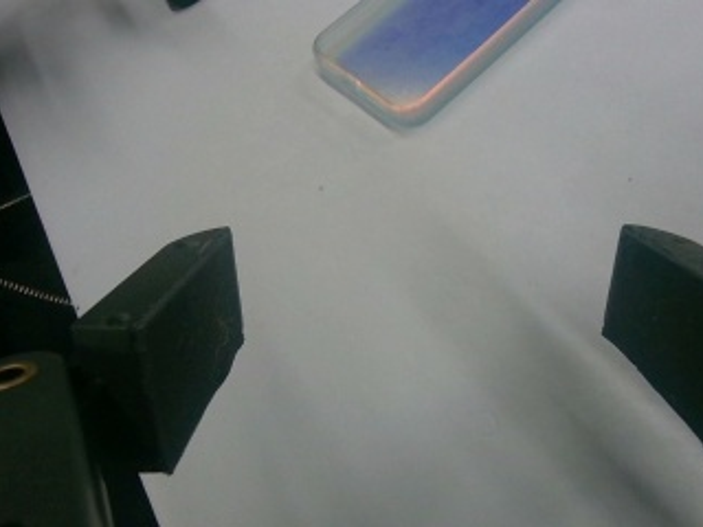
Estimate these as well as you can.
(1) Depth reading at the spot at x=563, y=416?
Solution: ~126 mm
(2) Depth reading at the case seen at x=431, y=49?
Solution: ~205 mm
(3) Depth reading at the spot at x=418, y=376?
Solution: ~146 mm
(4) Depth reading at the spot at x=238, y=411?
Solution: ~165 mm
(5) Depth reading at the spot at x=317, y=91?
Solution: ~221 mm
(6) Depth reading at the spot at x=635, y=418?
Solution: ~119 mm
